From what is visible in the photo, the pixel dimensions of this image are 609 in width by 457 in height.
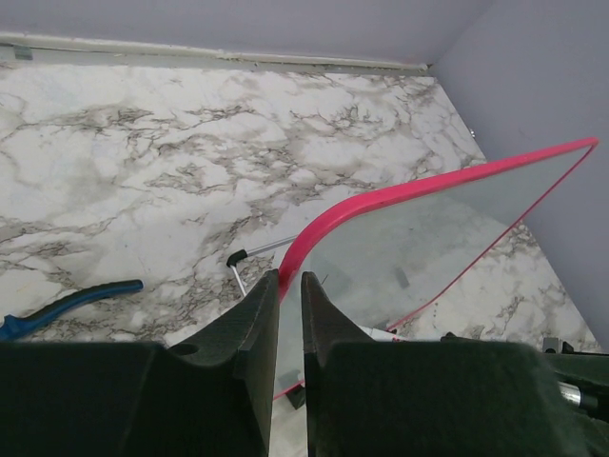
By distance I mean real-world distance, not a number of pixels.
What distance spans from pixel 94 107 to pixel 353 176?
35.4cm

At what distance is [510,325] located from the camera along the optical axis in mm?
614

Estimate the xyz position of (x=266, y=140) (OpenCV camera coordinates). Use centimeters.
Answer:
(-5.7, -12.9, 52.1)

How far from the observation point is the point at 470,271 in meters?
0.618

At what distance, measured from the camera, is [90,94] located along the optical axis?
1.373 feet

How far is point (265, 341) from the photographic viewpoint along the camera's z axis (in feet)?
0.322

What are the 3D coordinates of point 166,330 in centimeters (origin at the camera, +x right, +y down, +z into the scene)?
(-13.5, 9.3, 35.4)

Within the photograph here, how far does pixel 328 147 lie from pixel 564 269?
575 mm

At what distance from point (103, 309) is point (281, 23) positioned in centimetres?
47.4

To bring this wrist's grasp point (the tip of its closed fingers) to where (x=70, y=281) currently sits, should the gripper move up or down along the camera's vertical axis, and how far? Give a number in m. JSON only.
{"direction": "down", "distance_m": 0.025}

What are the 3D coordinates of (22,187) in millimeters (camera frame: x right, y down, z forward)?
(-267, -43, 345)

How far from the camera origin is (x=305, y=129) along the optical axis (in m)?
0.568

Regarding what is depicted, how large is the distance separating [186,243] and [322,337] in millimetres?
345

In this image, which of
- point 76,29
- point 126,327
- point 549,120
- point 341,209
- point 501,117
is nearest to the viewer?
point 341,209

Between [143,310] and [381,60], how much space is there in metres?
0.675

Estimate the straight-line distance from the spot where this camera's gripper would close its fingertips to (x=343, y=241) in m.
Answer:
0.030

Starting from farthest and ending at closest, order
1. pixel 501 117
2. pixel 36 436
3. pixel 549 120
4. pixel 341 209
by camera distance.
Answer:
pixel 501 117 → pixel 549 120 → pixel 341 209 → pixel 36 436

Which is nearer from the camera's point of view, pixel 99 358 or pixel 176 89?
pixel 99 358

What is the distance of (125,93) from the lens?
44.1cm

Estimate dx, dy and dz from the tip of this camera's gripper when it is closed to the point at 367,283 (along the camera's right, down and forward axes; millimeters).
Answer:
(45, 13, 88)

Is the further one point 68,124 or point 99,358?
point 68,124

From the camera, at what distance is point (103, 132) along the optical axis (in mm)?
407

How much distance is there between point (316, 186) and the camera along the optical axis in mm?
530

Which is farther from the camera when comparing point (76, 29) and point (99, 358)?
point (76, 29)

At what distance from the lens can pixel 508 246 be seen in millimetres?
713

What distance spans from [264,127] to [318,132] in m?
0.094

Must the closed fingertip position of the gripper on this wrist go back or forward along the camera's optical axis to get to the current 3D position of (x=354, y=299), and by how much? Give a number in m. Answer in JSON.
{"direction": "forward", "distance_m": 0.098}
